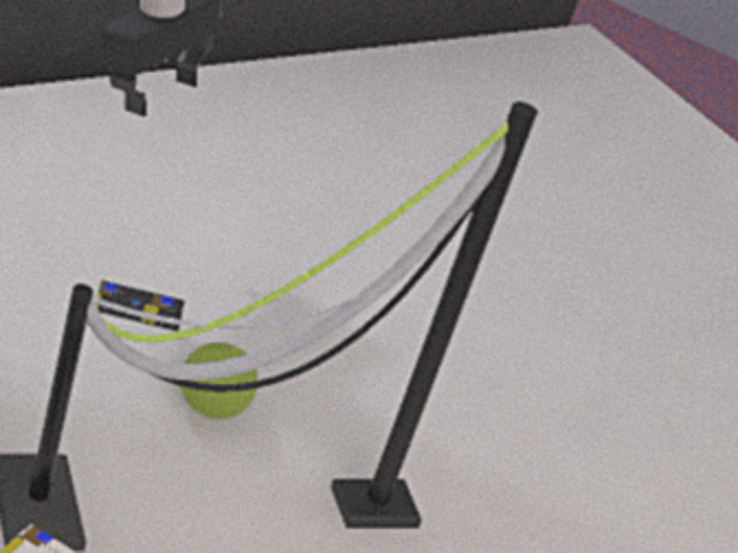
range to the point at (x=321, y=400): 5.6 ft.
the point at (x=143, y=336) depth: 4.6 ft.
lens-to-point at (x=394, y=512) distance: 5.2 ft.
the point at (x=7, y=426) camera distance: 5.1 ft.
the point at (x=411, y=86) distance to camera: 7.4 ft.
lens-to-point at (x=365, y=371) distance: 5.8 ft.
